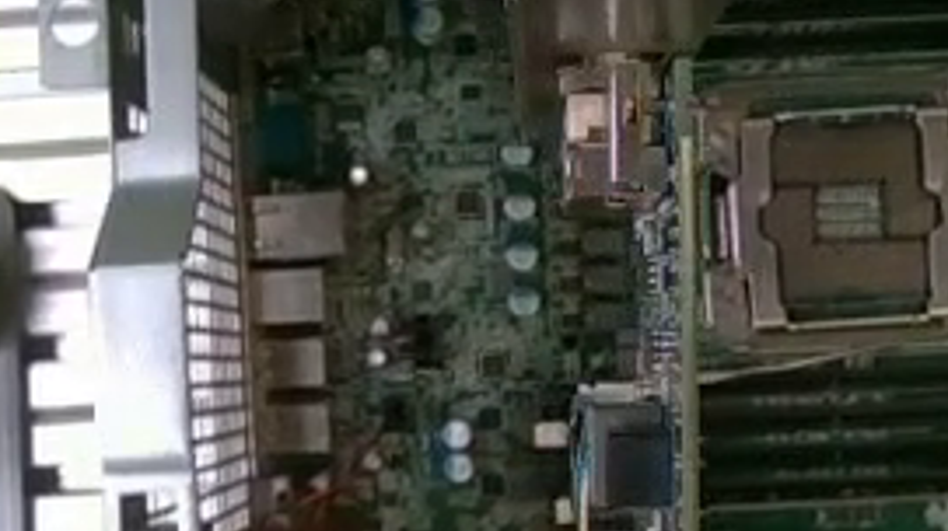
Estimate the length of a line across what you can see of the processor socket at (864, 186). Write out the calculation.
Real span ≈ 7.3 cm
Endpoints: (861, 79), (870, 341)
Span in the image = sqrt((870 - 861)^2 + (341 - 79)^2) = 262 px
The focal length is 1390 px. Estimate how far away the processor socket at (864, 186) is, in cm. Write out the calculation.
Depth = focal length * real span / span in the image = 1390 * 7.3 / 262 = 38.7 cm
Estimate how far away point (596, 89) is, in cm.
16.7
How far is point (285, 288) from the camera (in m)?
0.359
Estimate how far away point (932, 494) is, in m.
0.385
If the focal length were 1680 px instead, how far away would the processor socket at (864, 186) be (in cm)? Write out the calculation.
Depth = focal length * real span / span in the image = 1680 * 7.3 / 262 = 46.8 cm
